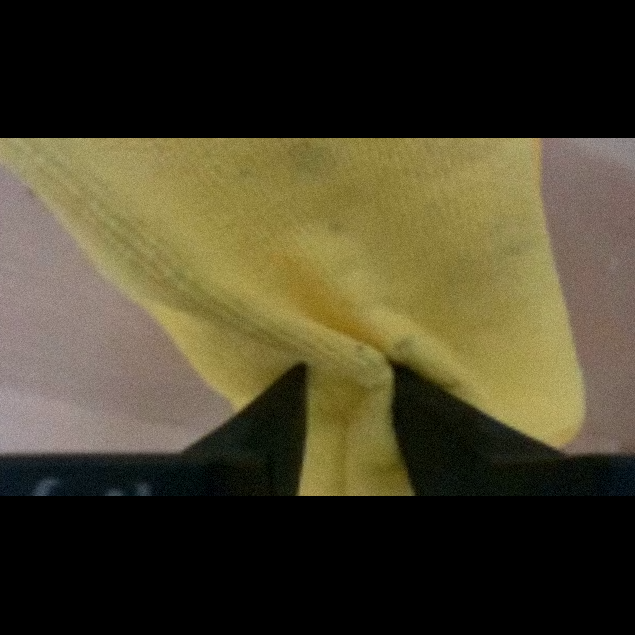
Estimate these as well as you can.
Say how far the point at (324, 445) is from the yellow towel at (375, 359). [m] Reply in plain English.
A straight line from the point at (324, 445) to the yellow towel at (375, 359) would be 0.033 metres long.
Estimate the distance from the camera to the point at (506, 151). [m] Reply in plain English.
The point at (506, 151) lies at roughly 0.095 metres from the camera.
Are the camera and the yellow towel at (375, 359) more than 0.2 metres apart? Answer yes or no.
no
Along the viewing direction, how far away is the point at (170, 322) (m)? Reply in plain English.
The distance between the lens and the point at (170, 322) is 0.106 metres.
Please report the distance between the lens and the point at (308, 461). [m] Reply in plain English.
The point at (308, 461) is at a depth of 0.107 metres.
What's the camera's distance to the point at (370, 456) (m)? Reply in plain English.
The range from the camera to the point at (370, 456) is 0.102 metres.
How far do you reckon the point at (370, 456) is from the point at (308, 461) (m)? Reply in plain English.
From the point at (370, 456) to the point at (308, 461) it is 0.020 metres.
